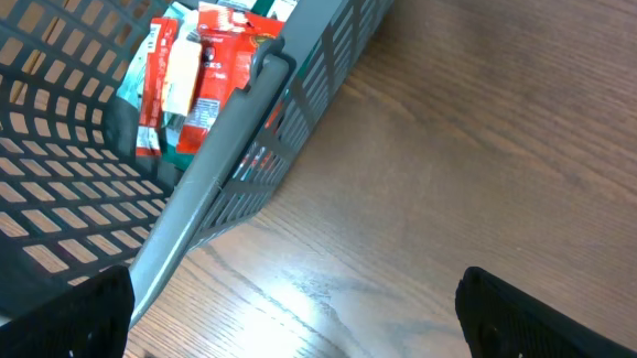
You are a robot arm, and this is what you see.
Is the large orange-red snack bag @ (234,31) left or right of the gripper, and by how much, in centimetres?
Looks like 6.2 centimetres to the left.
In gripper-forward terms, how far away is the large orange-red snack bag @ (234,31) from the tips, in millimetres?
Still 336 millimetres.
